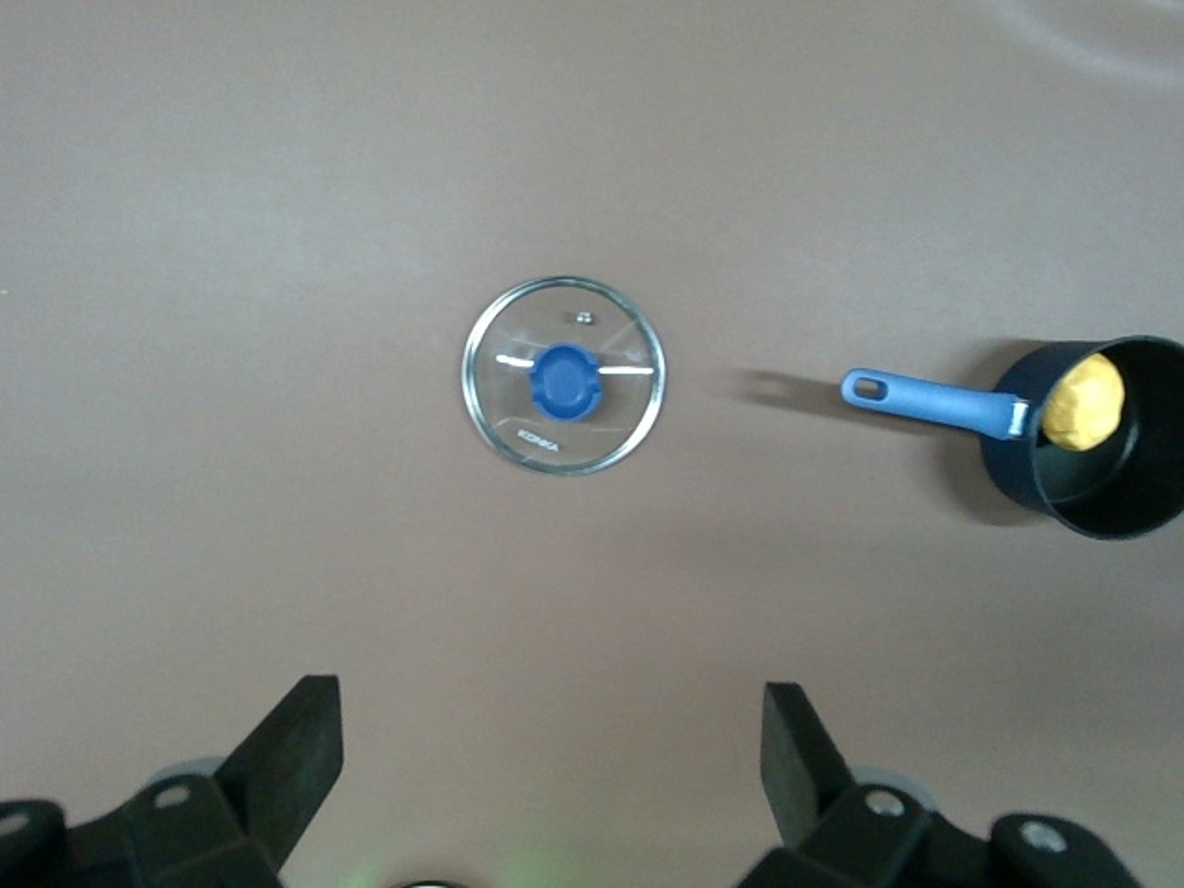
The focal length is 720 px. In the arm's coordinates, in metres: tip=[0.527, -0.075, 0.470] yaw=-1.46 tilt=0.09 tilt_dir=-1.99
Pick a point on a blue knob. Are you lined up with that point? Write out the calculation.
Blue knob: pixel (565, 374)
Spot straight below the gripper: (545, 453)
Error right in the picture ≈ 0.017 m
Error up in the picture ≈ 0.070 m
Picture right, in the arm's axes = (cos(yaw), sin(yaw)) = (cos(-1.46), sin(-1.46)) = (0.111, -0.994)
Picture up, in the arm's axes = (-sin(yaw), cos(yaw)) = (0.994, 0.111)
Move = error right × picture right + error up × picture up = 0.017 × (0.111, -0.994) + 0.070 × (0.994, 0.111) = (0.071, -0.009) m
Goal = tip + move = (0.527, -0.075) + (0.071, -0.009) = (0.598, -0.084) m
Distance to move = √(0.071² + (-0.009)²) = 0.072 m
Lined up (within 0.02 m)? 0.072 ≥ 0.02, so no
